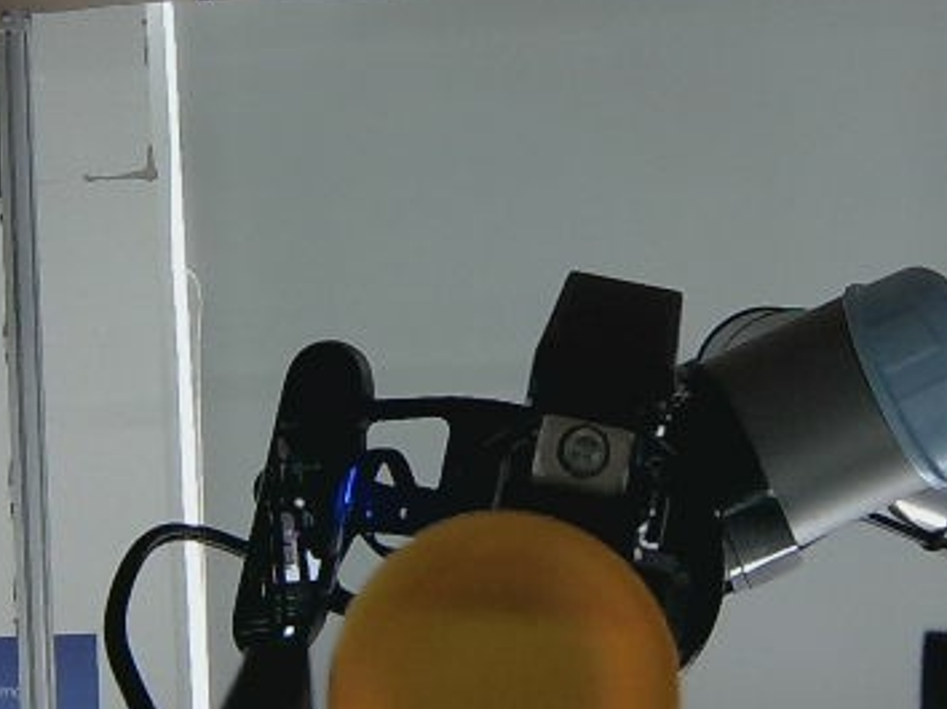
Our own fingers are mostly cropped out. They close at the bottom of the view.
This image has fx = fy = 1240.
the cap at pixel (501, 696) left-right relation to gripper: Left.
